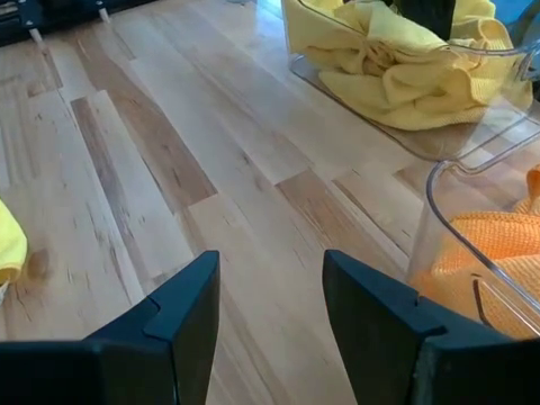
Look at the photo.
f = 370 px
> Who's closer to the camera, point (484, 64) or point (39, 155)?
point (484, 64)
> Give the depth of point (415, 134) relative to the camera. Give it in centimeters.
35
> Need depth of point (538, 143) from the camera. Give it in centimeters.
34
